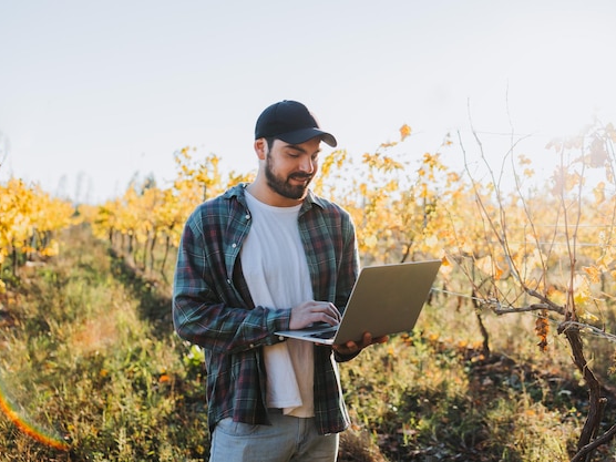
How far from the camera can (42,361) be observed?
477cm

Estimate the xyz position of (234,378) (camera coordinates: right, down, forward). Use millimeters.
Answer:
(-231, 463, 1664)

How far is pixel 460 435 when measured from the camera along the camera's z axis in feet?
11.4

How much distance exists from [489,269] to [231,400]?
4.78 feet

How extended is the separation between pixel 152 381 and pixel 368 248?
10.4ft

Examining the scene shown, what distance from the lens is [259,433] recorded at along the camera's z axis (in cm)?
161

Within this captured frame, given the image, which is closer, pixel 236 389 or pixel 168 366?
pixel 236 389

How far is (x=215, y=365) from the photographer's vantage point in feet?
5.62

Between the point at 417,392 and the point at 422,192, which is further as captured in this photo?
the point at 422,192

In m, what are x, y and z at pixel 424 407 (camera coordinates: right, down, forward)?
(0.86, 1.29, 3.85)

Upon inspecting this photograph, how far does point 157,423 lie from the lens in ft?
11.8

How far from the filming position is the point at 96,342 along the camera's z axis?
5.12m

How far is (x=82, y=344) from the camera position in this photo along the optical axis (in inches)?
200

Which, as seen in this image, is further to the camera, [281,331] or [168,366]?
[168,366]

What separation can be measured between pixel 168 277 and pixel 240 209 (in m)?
9.82

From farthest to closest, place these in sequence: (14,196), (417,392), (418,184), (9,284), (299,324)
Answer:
(9,284) → (14,196) → (418,184) → (417,392) → (299,324)

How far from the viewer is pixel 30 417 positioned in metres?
3.58

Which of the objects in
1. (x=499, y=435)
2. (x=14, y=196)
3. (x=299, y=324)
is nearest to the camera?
(x=299, y=324)

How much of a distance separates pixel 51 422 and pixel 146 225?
9.36 metres

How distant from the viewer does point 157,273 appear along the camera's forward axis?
1200 cm

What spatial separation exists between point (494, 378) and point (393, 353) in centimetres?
90

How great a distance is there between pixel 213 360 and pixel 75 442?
2.12m

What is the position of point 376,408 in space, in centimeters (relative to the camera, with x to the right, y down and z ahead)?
(50, 130, 385)
